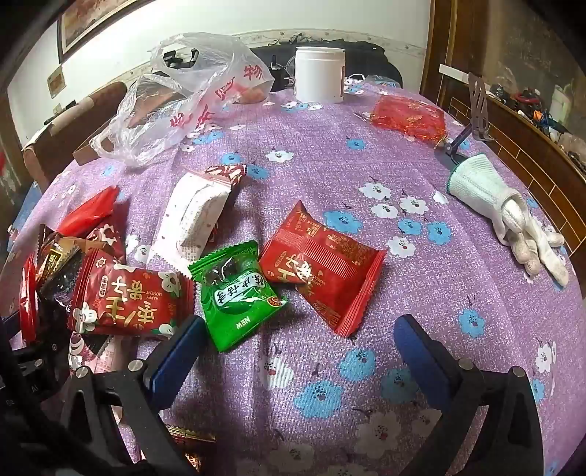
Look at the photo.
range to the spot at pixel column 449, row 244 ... 142mm.
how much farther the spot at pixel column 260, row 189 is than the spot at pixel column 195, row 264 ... 60mm.
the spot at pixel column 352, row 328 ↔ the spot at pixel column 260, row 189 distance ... 128mm.
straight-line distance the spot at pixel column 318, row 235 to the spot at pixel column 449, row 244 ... 108mm.
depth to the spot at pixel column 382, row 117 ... 256mm.
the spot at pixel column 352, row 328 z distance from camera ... 104mm.
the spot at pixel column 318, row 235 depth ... 110mm.
